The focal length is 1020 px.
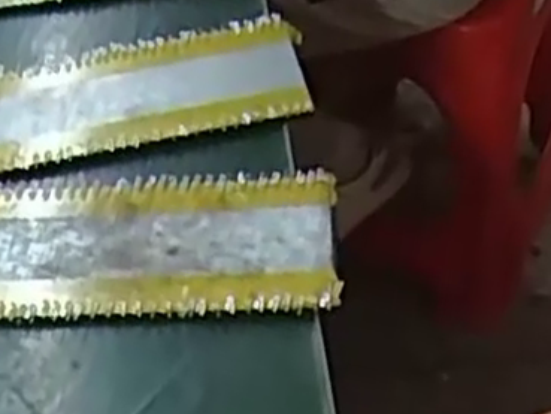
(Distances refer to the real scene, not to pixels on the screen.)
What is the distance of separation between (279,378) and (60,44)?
269 mm

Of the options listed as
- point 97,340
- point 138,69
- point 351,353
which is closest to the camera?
point 97,340

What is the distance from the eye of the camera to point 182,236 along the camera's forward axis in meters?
0.483

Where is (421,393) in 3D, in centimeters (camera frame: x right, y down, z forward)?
(17.9, 23.0, 126.7)

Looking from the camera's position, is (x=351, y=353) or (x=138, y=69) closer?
(x=138, y=69)

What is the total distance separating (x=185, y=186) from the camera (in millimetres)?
506

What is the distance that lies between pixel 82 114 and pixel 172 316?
145mm

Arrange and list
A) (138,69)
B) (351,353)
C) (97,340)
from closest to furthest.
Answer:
(97,340), (138,69), (351,353)

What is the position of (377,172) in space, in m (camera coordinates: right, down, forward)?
(0.123, -0.042, 1.255)

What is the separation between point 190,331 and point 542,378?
95.3 cm

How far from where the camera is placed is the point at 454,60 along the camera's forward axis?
1.231m

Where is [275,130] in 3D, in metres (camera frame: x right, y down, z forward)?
(0.000, -0.040, 0.530)

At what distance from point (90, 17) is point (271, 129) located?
0.153 metres

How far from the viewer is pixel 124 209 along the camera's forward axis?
0.500 meters

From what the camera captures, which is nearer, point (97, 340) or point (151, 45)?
point (97, 340)

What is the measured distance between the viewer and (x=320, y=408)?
0.422 meters

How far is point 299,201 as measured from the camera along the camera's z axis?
0.489 m

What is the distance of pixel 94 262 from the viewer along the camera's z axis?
0.475m

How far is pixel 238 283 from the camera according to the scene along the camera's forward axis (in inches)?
18.17

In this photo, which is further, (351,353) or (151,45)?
(351,353)

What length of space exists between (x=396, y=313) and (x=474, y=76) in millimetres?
314

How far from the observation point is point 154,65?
0.565 metres
